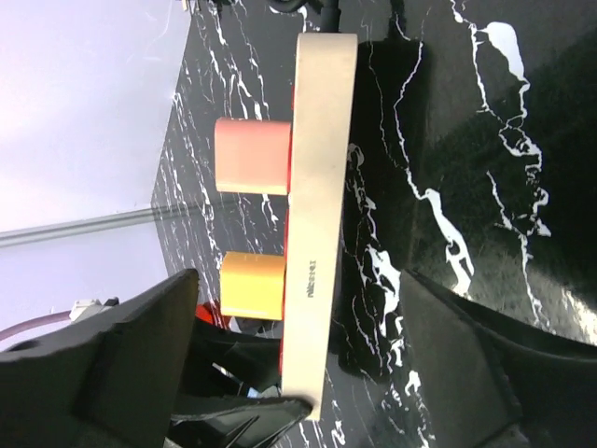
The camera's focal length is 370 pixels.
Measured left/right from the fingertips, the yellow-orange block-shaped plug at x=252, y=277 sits 30 millimetres to the left.
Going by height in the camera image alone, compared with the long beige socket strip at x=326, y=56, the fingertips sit lower.
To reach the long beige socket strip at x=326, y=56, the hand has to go right.
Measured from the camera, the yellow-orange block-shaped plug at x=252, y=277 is 232 millimetres away.
